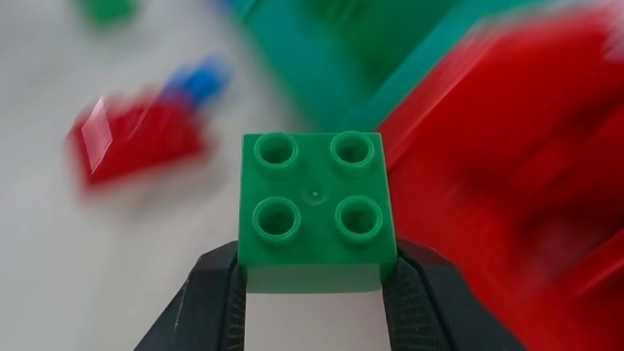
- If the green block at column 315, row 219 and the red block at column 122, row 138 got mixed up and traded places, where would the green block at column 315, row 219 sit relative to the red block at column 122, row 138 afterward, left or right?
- Left.
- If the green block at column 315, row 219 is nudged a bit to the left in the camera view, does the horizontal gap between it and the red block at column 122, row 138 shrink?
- Yes.
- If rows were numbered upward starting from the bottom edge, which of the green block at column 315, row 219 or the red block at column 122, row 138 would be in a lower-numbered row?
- The green block.
